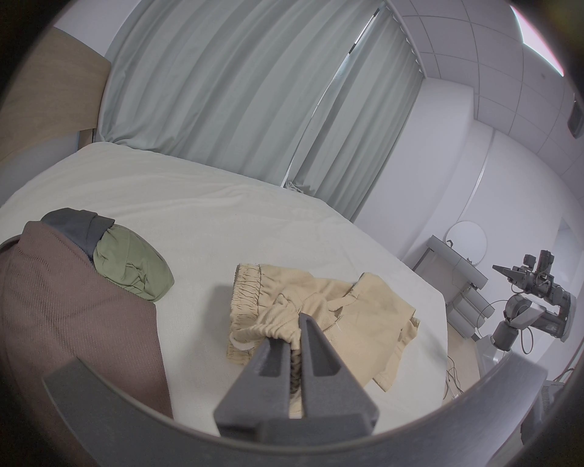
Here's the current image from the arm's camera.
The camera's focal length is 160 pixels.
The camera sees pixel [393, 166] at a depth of 1.855 m.
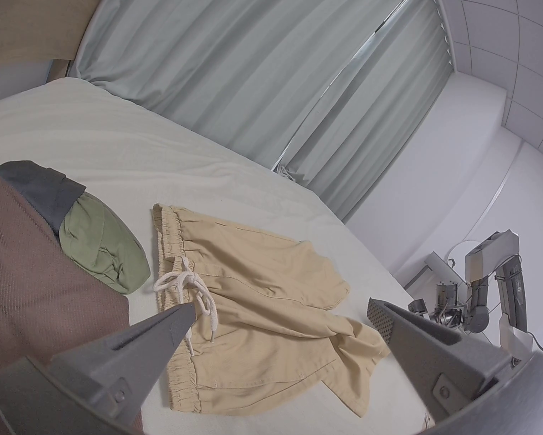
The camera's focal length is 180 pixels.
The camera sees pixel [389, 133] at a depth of 1.605 m.
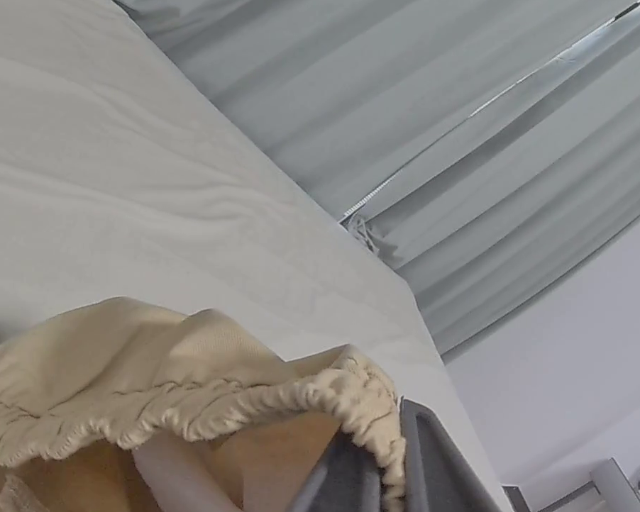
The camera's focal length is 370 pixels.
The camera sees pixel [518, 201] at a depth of 1.542 m.
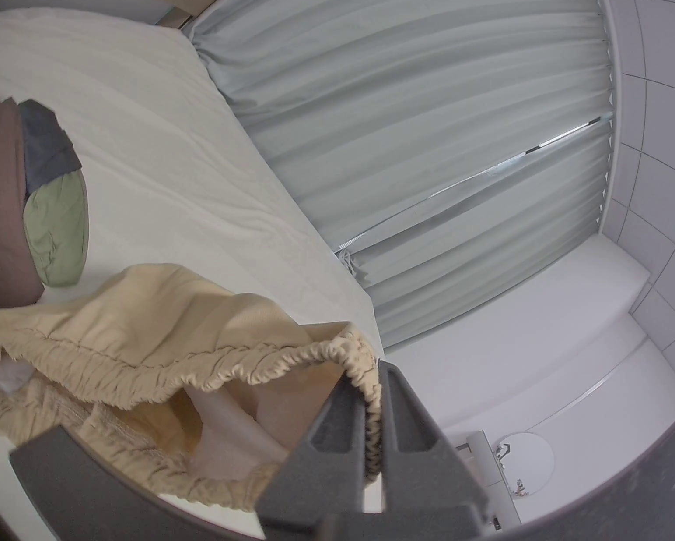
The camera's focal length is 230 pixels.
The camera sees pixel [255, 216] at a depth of 0.722 m.
